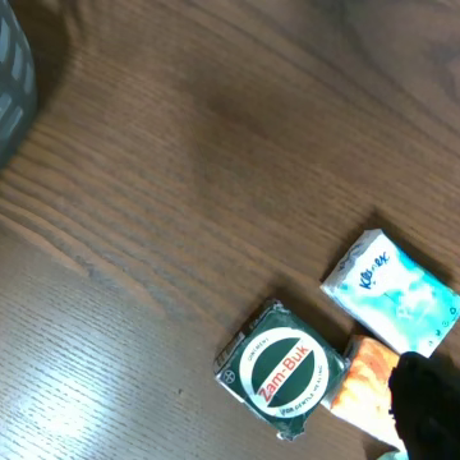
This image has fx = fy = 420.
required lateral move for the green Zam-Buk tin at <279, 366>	right
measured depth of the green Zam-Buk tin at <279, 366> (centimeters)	26.1
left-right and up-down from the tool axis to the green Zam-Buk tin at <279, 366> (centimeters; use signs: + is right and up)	(5.8, -11.9)
